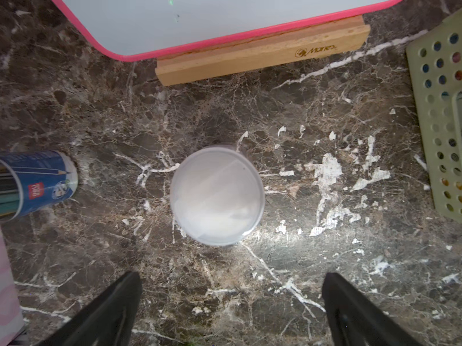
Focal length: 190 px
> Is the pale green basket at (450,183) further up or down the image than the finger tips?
In the image, the pale green basket at (450,183) appears further up.
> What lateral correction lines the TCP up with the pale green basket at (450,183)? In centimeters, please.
Roughly 23.9 cm to the right for the pale green basket at (450,183).
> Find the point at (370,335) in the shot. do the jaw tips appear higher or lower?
The jaw tips are higher in the shot.
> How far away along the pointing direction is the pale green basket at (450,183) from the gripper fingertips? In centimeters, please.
12.1 cm in the pointing direction.
